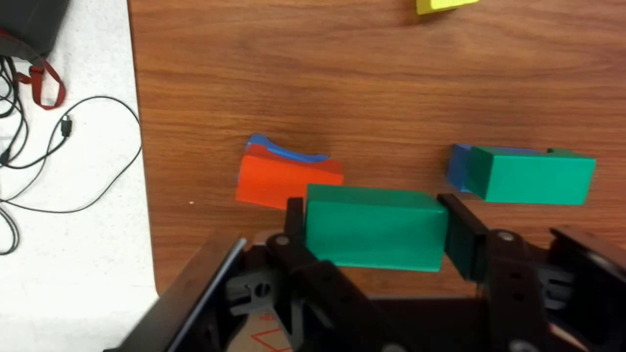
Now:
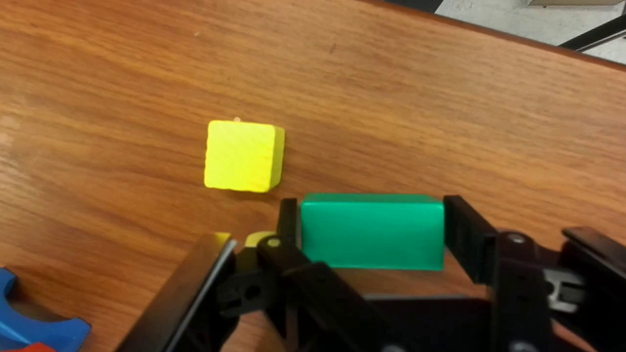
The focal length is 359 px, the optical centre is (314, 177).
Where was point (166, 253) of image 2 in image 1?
[373, 100]
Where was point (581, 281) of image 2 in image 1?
on the gripper
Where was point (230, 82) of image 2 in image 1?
out of view
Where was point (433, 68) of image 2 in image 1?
out of view
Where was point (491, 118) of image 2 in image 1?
out of view
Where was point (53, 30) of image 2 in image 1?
out of view
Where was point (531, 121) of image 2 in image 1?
out of view
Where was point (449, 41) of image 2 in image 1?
out of view
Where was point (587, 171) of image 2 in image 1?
out of view
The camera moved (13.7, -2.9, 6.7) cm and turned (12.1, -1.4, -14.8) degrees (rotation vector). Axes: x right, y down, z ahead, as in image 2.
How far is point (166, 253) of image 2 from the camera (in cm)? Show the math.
Match in image 1: (373, 100)
Lens distortion: small
With the camera's turn undone = (373, 100) rotated by (-12.1, 1.4, 14.8) degrees = (389, 194)
Shift in x = 389 - 166 = 223 px
Pixels from centre = 389 - 314 = 75 px
Depth = (focal length · move right - pixels from centre · move ahead) / shift = (359 · 13.7 - 75 · 6.7) / 223 = (4918.3 - 502.5) / 223 = 4415.8 / 223 = 19.8 cm
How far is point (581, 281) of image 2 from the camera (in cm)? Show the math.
Match in image 1: it moves with the camera, so can't triangulate
Depth by eye ≈ 11.0 cm
